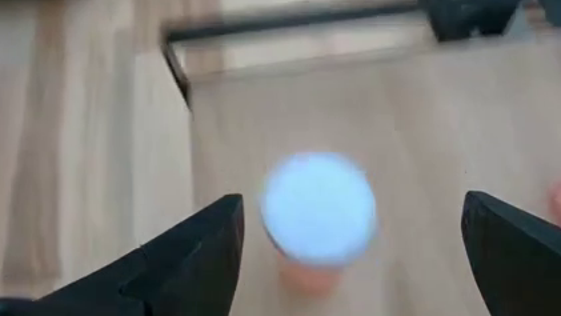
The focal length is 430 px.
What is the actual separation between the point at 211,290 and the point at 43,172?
12.03 inches

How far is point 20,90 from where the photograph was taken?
37.3 cm

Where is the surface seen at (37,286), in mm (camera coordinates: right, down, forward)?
(-161, 85, 304)

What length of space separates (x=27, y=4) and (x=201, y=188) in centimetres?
35.8

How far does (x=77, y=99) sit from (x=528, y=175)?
339mm

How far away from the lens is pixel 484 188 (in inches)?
6.39

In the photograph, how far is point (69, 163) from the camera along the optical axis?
34.2 cm

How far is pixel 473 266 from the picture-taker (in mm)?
97

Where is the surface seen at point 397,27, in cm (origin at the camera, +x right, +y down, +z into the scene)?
(10.8, -12.0, 38.4)

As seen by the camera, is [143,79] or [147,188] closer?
[147,188]

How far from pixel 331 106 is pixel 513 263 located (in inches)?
4.40

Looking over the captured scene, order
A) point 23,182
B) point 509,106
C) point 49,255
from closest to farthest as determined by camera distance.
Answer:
point 509,106 < point 49,255 < point 23,182

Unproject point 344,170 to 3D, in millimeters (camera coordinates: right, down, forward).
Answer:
(16, 3, 104)

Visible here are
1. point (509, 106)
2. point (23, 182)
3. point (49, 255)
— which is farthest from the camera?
point (23, 182)

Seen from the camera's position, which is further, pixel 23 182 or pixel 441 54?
pixel 23 182

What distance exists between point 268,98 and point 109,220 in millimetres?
193

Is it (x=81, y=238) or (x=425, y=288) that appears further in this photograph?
(x=81, y=238)

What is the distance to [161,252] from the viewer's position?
0.07 meters

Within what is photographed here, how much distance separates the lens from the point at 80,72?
378 mm

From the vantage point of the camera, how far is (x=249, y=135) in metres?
0.18

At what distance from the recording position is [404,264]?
0.15 metres

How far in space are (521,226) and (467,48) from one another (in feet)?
0.44

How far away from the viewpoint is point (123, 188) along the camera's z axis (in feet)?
1.08
